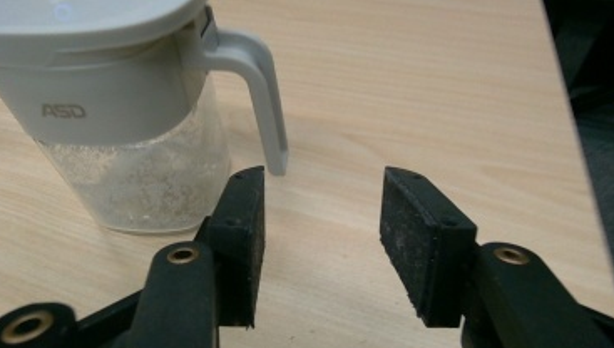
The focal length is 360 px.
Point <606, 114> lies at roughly 1.140 meters from the camera.
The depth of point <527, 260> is 0.069 meters.
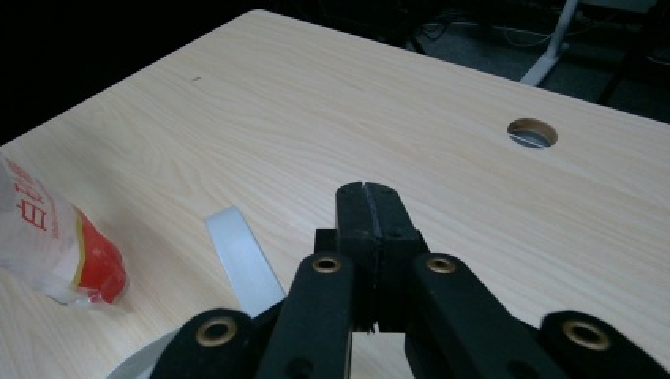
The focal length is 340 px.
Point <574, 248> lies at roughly 0.281 meters from the camera.
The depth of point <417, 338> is 0.076 meters.
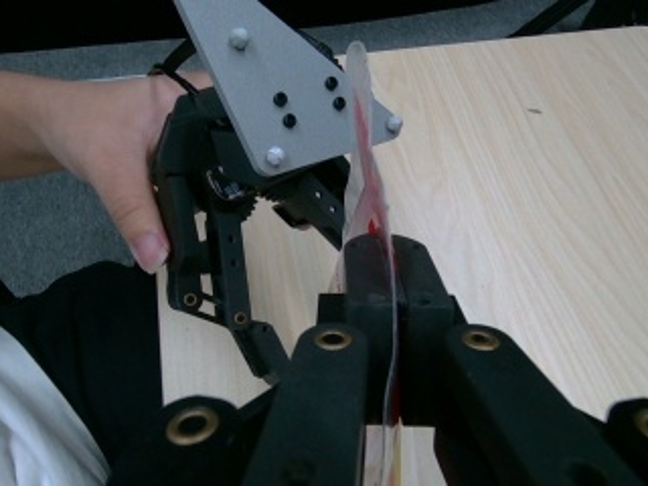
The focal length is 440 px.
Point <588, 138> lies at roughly 0.423 meters from the camera.
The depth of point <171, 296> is 0.183 meters.
